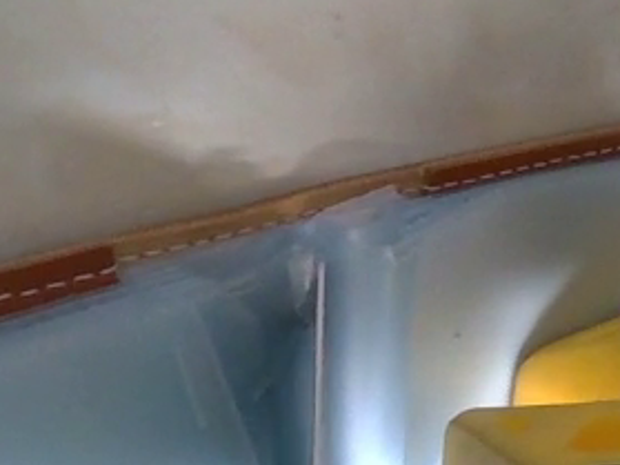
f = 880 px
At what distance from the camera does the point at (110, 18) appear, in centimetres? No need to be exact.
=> 9 cm
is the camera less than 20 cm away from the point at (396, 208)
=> Yes
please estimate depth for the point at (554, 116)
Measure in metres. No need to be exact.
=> 0.13 m
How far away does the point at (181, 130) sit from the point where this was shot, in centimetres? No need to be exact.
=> 10 cm
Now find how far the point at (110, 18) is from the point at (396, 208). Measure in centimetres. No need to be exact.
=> 4 cm
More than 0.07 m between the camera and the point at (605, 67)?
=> Yes
